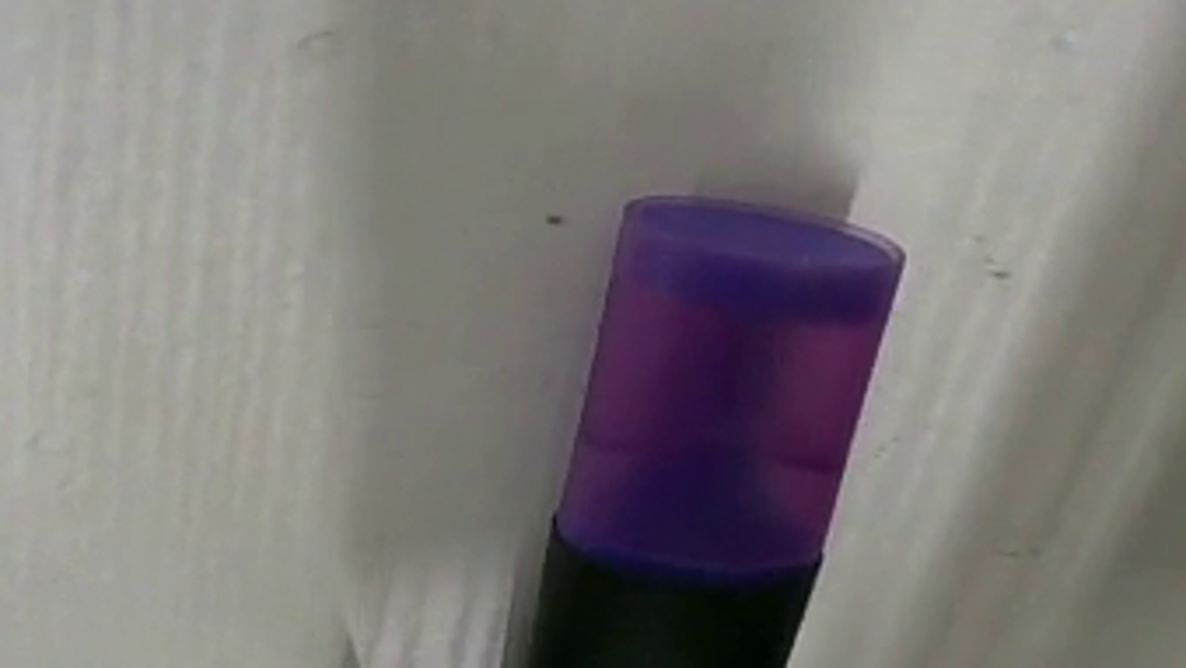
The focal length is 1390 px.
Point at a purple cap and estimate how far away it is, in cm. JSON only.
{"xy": [739, 327], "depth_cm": 11.6}
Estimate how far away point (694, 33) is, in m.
0.120
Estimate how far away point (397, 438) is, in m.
0.135
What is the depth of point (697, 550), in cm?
12.5
